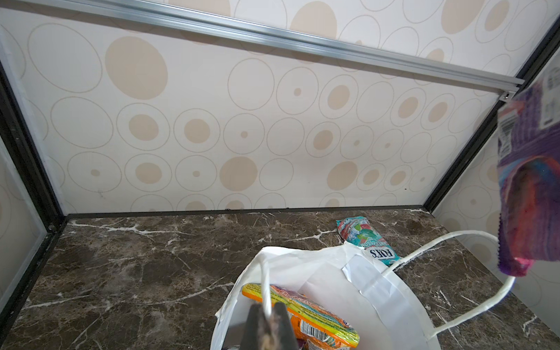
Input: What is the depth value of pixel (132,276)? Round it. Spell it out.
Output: Seventeen inches.
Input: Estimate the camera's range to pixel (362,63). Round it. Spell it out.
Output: Twenty-two inches.
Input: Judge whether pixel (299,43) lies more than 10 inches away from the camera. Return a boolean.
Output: True
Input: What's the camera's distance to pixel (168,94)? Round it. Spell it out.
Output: Nineteen inches.
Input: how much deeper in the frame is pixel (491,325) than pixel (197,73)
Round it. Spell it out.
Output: Three inches.
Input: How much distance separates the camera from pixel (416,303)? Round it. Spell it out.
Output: Ten inches.
